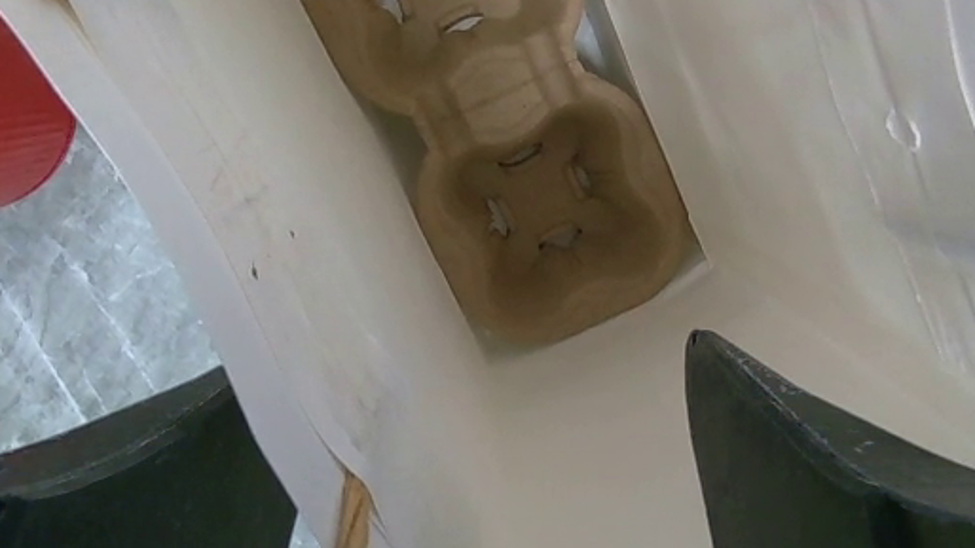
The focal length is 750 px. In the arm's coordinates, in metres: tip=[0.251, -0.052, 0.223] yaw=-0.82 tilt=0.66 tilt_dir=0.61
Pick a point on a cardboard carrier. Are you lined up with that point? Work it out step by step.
Cardboard carrier: at (560, 29)
Where the gripper would land if lowered vertically: (479, 203)
Gap right in the picture ≈ 0.033 m
Gap up in the picture ≈ 0.073 m
Picture right, in the arm's axes = (cos(yaw), sin(yaw)) = (cos(-0.82), sin(-0.82)) = (0.682, -0.731)
Picture up, in the arm's axes = (-sin(yaw), cos(yaw)) = (0.731, 0.682)
Move = gap right × picture right + gap up × picture up = 0.033 × (0.682, -0.731) + 0.073 × (0.731, 0.682) = (0.076, 0.026) m
Goal = tip + move = (0.251, -0.052) + (0.076, 0.026) = (0.327, -0.026) m
Length of the move = √(0.076² + 0.026²) = 0.080 m
Lined up (within 0.02 m)? 0.080 ≥ 0.02, so no
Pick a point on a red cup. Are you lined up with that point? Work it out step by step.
Red cup: at (2, 129)
Where the gripper would land if lowered vertically: (479, 203)
Gap right in the picture ≈ -0.180 m
Gap up in the picture ≈ 0.034 m
Picture right, in the arm's axes = (cos(yaw), sin(yaw)) = (cos(-0.82), sin(-0.82)) = (0.682, -0.731)
Picture up, in the arm's axes = (-sin(yaw), cos(yaw)) = (0.731, 0.682)
Move = gap right × picture right + gap up × picture up = -0.180 × (0.682, -0.731) + 0.034 × (0.731, 0.682) = (-0.098, 0.155) m
Goal = tip + move = (0.251, -0.052) + (-0.098, 0.155) = (0.153, 0.103) m
Length of the move = √((-0.098)² + 0.155²) = 0.183 m
Lined up (within 0.02 m)? 0.183 ≥ 0.02, so no
